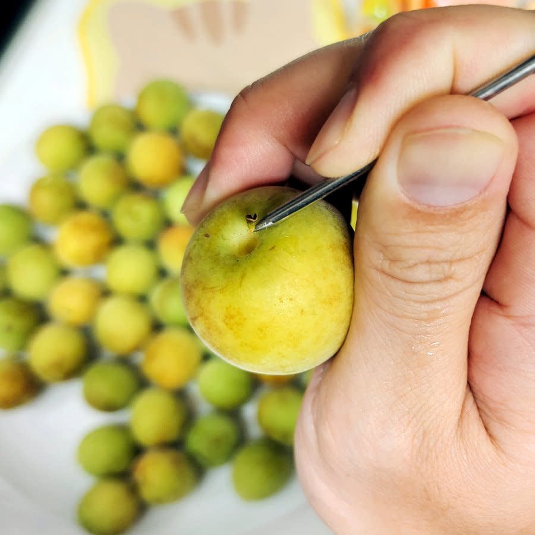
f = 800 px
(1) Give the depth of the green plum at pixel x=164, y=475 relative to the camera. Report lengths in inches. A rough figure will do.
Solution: I'd say 15 in.
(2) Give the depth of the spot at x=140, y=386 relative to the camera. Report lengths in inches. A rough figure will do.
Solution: I'd say 17 in.
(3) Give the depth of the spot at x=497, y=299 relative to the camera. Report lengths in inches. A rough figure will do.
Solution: I'd say 9 in.
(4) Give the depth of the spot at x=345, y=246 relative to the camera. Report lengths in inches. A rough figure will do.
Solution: I'd say 9 in.
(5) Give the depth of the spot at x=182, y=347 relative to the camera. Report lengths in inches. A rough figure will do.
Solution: I'd say 16 in.
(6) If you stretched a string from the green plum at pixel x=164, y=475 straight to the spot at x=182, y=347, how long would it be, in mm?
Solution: approx 65 mm
